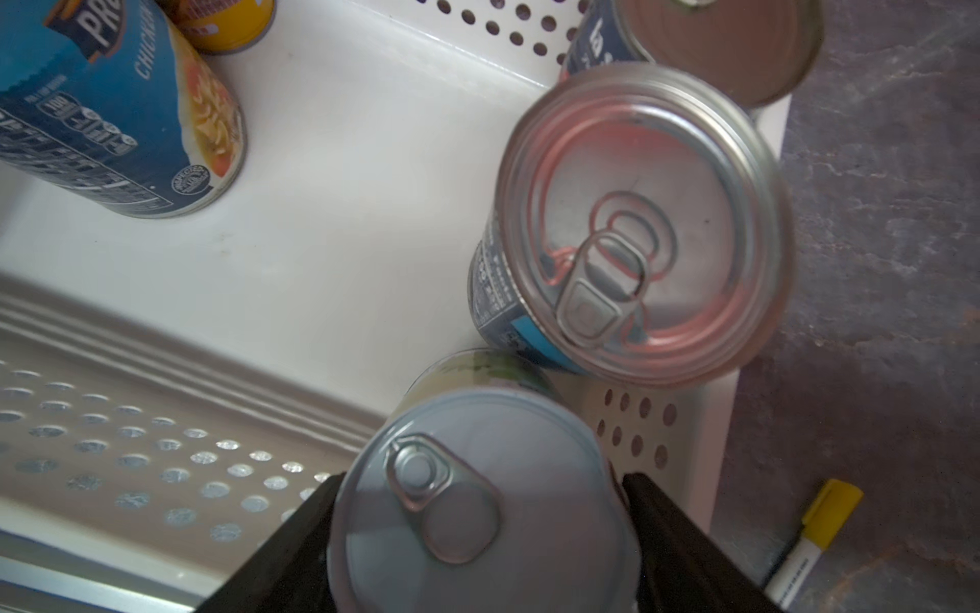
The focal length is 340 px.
(1) Depth of the yellow-capped marker at (838, 496) from the viewer? (in cm) Number only.
Solution: 20.0
(2) how wide would u say the silver-topped can at (631, 269) is
(in cm) Number only.
Solution: 8.5
(3) distance from the silver-topped can at (631, 269) to the yellow-capped marker at (838, 496)? (in cm) Number only.
Solution: 22.8
(4) Camera distance of the silver-topped can at (631, 269)? (in cm) Number only.
Solution: 9.5
